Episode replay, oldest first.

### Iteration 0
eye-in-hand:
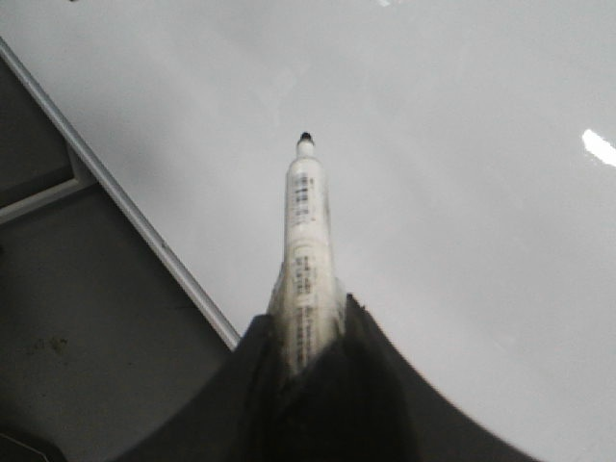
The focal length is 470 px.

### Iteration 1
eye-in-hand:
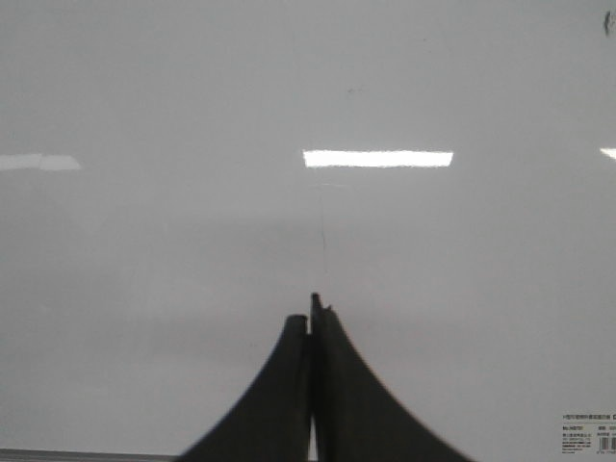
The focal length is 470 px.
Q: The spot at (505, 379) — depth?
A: Approximately 30.8 cm.
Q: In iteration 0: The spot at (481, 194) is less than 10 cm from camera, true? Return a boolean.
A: False
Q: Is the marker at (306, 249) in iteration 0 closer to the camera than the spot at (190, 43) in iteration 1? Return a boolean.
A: True
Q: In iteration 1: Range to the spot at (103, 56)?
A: Approximately 30.4 cm.
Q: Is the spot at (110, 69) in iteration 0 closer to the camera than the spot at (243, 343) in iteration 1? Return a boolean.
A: False
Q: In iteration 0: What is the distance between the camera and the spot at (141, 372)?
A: Approximately 102.4 cm.
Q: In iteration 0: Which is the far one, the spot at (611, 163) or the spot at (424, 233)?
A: The spot at (424, 233).
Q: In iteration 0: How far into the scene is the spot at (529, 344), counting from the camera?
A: Approximately 30.8 cm.
